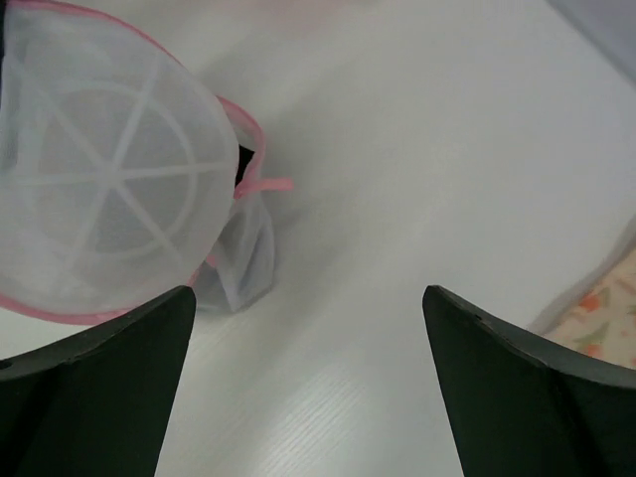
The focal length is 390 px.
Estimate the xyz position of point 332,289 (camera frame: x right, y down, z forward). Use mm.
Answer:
(14, 45, 371)

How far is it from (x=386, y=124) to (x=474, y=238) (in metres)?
0.15

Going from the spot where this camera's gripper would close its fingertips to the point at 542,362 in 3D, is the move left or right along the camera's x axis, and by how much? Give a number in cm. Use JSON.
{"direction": "right", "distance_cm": 5.0}

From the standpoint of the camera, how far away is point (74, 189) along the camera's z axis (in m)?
0.19

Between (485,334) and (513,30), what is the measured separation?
480 mm

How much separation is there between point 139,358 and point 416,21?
0.47 metres

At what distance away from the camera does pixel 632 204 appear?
0.42 meters

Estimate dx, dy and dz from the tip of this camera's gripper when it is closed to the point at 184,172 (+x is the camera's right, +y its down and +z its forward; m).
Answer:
(-0.070, -0.058, 0.064)

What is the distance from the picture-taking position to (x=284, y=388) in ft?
1.15

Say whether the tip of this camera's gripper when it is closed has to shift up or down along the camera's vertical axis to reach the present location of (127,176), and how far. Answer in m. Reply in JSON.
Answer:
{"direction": "up", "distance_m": 0.054}

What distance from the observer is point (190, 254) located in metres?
0.23

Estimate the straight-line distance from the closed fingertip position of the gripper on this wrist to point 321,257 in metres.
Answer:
0.23

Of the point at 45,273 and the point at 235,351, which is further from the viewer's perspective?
the point at 235,351

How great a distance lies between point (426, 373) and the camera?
1.195 ft

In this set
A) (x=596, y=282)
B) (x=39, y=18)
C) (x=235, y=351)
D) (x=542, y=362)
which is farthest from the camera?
(x=596, y=282)

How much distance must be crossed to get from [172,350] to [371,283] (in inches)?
10.60

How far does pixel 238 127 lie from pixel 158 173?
0.20 metres

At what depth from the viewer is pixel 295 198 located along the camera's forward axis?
0.39 m

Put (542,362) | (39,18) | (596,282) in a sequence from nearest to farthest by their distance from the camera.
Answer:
(542,362)
(39,18)
(596,282)

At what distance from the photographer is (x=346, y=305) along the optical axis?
0.37m

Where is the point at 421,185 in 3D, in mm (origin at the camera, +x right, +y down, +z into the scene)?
(107, -58, 399)

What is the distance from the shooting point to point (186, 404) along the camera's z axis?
34.0 cm

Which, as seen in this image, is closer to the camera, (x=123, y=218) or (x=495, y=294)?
(x=123, y=218)

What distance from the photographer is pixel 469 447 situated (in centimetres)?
10.7

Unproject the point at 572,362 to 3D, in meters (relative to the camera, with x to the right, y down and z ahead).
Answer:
(0.053, 0.025, 0.079)

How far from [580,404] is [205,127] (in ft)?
0.69

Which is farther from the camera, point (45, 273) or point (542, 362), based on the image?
point (45, 273)
